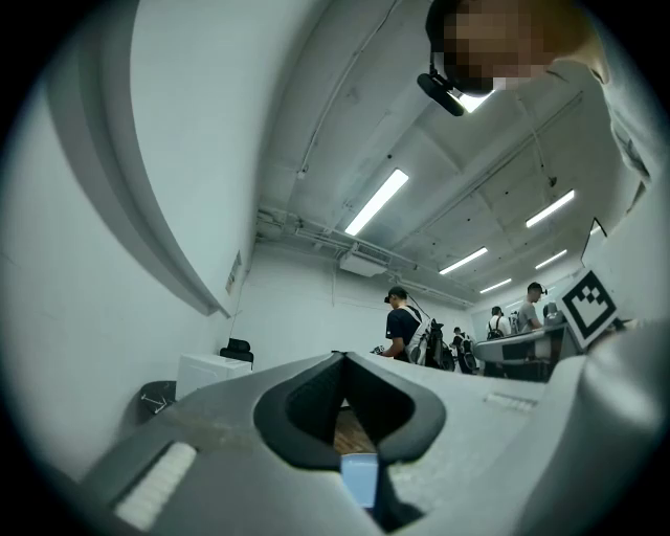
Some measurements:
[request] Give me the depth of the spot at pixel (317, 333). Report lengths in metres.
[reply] 2.704 metres, roughly.
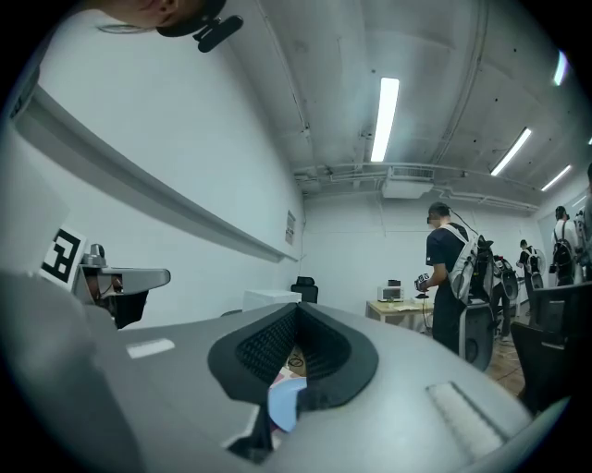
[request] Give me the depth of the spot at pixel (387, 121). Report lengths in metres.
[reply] 1.168 metres, roughly.
